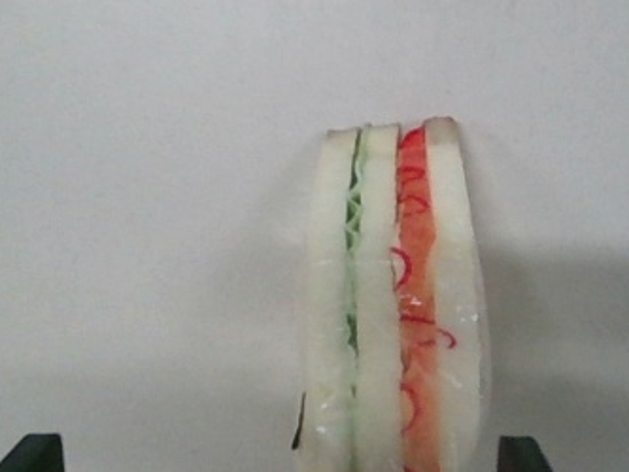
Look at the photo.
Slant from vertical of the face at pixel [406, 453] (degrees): 73
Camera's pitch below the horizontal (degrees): 78
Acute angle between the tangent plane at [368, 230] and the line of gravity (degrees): 46
